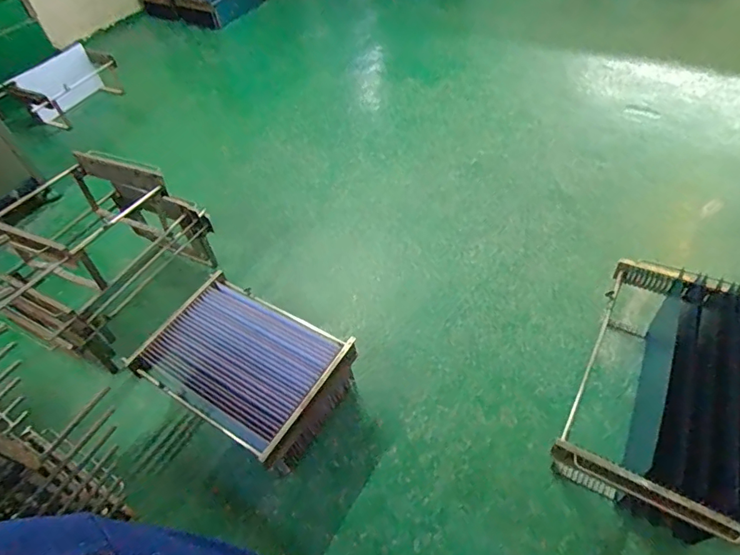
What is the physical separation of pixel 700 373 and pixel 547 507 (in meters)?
0.524

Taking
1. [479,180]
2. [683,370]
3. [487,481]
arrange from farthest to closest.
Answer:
[479,180]
[487,481]
[683,370]

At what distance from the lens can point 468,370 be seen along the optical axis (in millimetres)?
1596

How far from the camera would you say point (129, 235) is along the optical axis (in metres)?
1.827

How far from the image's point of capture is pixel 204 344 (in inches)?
60.47

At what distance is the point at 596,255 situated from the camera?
1886mm

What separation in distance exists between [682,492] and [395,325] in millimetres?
966

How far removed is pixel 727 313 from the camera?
1.315 m

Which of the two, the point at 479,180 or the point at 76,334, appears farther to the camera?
the point at 479,180

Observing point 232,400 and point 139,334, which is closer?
point 232,400

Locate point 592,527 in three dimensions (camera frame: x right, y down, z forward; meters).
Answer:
(0.588, 0.660, 1.255)

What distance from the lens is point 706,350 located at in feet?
4.064

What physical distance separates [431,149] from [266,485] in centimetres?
173.6

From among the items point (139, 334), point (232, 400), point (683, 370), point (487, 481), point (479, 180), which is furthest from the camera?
point (479, 180)

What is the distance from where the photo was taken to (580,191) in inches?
84.85

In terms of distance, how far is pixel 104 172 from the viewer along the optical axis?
178.3 centimetres

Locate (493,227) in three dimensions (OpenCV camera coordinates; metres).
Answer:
(0.524, -0.214, 2.020)

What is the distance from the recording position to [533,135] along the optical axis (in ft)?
7.935

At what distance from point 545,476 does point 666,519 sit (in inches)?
12.03

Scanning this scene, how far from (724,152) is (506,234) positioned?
4.068 feet

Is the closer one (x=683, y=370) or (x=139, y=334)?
(x=683, y=370)

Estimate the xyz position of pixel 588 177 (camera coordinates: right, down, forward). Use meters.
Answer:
(1.012, -0.465, 2.203)

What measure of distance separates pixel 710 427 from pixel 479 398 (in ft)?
2.023
